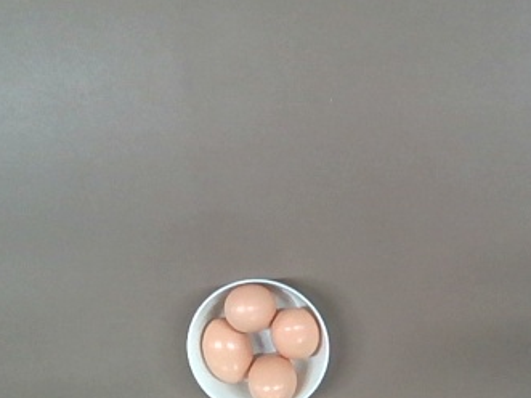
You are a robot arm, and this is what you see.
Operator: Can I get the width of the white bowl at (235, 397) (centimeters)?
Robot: 12.0 cm
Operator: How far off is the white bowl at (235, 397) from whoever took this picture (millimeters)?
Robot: 533 mm
